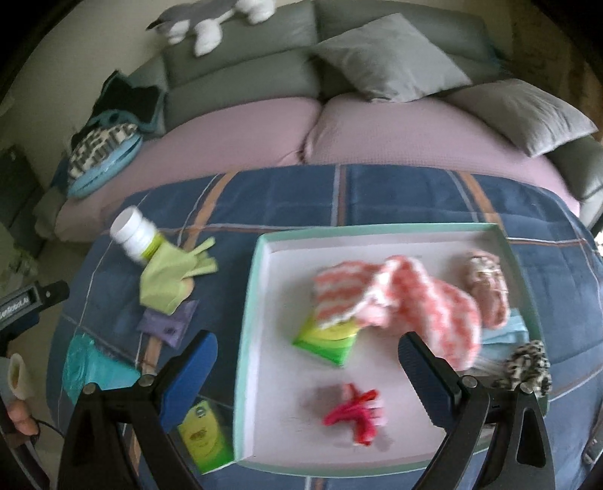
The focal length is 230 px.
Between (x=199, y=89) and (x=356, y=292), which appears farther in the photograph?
(x=199, y=89)

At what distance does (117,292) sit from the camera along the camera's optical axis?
27.5 cm

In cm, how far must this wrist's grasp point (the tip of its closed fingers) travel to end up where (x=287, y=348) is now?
8.4

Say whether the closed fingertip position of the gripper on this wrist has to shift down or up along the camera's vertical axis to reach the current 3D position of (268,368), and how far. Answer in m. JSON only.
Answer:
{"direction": "down", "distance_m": 0.056}

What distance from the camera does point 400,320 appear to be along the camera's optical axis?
0.176m

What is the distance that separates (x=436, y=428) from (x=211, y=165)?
1.875 ft

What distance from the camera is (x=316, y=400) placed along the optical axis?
172mm

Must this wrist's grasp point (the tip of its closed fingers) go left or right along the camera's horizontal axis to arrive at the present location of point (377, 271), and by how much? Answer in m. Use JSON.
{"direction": "right", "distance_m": 0.054}

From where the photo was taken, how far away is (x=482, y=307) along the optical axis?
151 mm

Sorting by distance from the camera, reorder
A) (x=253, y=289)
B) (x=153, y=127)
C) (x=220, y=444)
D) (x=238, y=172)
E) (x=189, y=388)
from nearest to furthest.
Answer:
(x=189, y=388), (x=220, y=444), (x=253, y=289), (x=238, y=172), (x=153, y=127)

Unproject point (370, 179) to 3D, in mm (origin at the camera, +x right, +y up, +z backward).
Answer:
(95, 125, -314)

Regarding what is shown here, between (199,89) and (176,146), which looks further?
(199,89)

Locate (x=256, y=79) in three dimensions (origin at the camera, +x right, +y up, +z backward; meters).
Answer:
(-0.185, 0.710, -0.658)

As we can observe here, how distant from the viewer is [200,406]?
6.37 inches

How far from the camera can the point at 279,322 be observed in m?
0.217

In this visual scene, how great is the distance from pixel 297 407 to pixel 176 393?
0.136 metres

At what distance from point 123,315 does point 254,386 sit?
0.228m

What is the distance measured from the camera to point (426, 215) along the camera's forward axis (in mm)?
260

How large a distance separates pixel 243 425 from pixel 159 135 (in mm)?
1225

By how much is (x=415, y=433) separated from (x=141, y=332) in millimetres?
320

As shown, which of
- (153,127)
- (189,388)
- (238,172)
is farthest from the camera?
(153,127)

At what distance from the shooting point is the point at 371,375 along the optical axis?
176mm

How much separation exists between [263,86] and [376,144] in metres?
0.607

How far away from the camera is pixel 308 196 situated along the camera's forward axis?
31.1 cm

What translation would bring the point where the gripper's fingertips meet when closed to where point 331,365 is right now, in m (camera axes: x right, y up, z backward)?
(0.021, -0.050, -0.057)

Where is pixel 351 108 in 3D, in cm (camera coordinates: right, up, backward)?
(12.2, 41.7, -50.3)

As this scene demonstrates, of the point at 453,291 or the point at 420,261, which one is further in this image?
the point at 420,261
